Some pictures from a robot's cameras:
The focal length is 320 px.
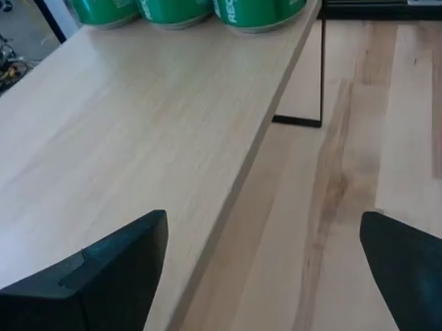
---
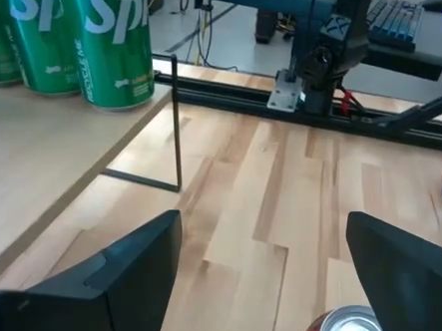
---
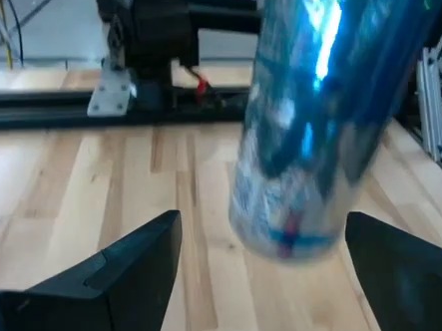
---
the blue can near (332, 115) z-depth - 4.3 inches
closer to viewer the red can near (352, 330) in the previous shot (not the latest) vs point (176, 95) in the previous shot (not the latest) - the red can near (352, 330) in the previous shot (not the latest)
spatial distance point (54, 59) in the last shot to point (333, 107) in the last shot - 110.9 inches
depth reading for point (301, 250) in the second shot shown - 14.2 inches
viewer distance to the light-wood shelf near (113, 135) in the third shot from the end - 7.2 inches
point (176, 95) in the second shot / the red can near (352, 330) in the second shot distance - 10.6 inches
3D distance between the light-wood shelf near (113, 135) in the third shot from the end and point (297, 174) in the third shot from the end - 7.6 inches
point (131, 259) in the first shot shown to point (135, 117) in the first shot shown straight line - 4.9 inches
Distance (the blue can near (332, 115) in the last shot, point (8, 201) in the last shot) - 13.7 inches
